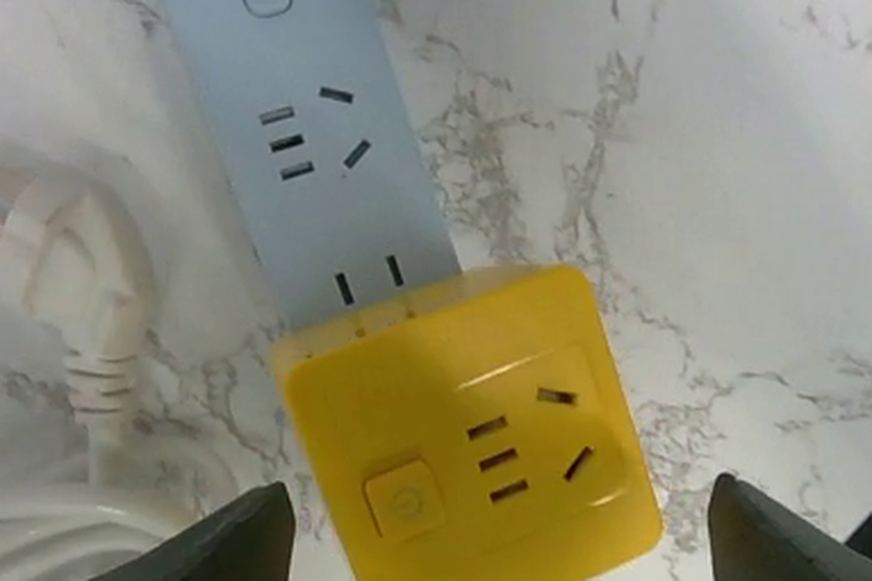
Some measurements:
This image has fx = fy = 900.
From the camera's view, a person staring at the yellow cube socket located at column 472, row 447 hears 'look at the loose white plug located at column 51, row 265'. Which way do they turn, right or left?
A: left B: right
A: left
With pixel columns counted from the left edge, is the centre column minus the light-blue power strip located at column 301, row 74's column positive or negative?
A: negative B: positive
B: positive
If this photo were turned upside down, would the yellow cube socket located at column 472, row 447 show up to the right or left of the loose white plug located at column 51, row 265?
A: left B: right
A: left
